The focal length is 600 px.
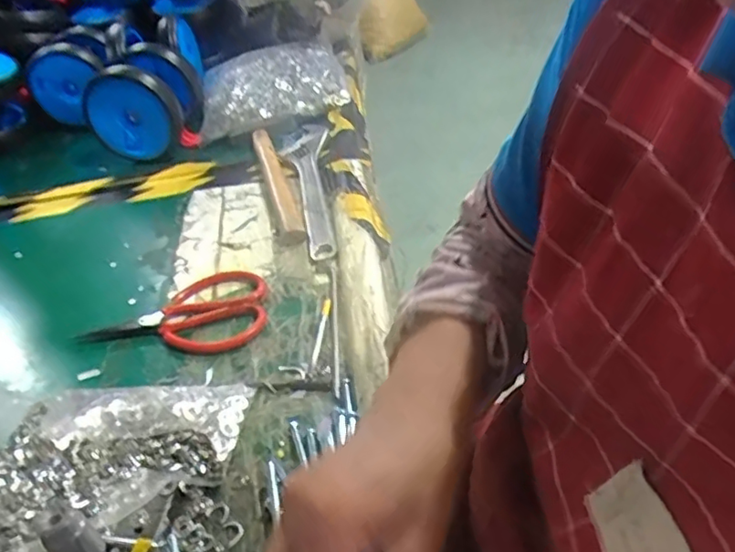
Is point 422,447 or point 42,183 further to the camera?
point 42,183

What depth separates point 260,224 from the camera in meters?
0.708

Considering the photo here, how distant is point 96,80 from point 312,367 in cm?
49.1

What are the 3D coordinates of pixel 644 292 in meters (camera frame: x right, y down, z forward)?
(0.103, 0.006, 0.225)

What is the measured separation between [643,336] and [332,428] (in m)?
0.281

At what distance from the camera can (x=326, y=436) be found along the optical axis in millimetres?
459

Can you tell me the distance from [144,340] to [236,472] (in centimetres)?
19.6

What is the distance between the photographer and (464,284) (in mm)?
372

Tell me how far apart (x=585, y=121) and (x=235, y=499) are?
1.155 ft

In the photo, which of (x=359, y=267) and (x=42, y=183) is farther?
(x=42, y=183)

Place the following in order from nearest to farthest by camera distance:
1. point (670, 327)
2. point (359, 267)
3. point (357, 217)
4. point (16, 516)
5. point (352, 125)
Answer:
1. point (670, 327)
2. point (16, 516)
3. point (359, 267)
4. point (357, 217)
5. point (352, 125)

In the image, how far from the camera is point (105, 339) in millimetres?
597

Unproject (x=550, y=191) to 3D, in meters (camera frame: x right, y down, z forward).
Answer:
(0.083, -0.038, 0.275)

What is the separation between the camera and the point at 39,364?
587 millimetres

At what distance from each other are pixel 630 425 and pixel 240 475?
0.308 metres

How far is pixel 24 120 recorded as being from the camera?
100.3cm

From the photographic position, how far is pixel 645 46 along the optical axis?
0.228 meters

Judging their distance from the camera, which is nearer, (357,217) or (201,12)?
(357,217)

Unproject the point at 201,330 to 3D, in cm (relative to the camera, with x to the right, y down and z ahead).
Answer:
(-16.0, 5.2, 58.1)

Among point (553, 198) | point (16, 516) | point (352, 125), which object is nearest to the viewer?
point (553, 198)

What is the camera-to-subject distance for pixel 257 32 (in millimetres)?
1025

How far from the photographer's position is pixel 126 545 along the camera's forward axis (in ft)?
1.335

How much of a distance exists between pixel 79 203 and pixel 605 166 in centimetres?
77.0
